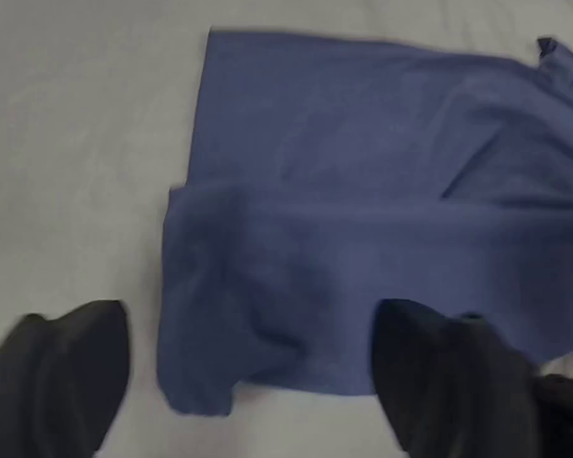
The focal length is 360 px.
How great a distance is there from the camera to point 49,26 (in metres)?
0.32

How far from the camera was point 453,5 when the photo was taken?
0.45m

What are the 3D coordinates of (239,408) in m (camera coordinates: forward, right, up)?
(0.197, -0.025, -0.108)

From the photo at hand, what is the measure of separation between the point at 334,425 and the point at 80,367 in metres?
0.17

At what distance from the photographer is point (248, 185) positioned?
25.1 centimetres

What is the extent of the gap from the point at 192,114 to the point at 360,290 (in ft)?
0.64

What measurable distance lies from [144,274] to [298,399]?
12.3cm

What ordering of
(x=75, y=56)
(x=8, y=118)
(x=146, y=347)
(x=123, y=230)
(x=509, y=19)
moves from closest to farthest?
(x=146, y=347) < (x=123, y=230) < (x=8, y=118) < (x=75, y=56) < (x=509, y=19)

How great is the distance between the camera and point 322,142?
28.1 cm

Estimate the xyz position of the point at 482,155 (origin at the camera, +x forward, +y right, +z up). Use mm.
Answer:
(294, 181, 59)

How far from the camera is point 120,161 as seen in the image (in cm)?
25.3

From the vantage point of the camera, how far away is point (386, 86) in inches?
12.51

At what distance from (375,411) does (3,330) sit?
244 mm

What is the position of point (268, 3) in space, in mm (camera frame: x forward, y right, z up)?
(379, -17, 275)

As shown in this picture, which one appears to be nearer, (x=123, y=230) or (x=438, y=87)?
(x=123, y=230)

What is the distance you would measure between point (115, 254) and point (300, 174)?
0.470 feet

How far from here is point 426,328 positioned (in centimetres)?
9.0

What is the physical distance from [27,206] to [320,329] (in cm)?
22.8

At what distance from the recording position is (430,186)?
0.892ft

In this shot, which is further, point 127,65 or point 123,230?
point 127,65

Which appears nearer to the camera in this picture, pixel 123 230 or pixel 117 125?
pixel 123 230

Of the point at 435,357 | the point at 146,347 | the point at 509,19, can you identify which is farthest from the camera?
the point at 509,19

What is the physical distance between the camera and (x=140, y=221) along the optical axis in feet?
0.77
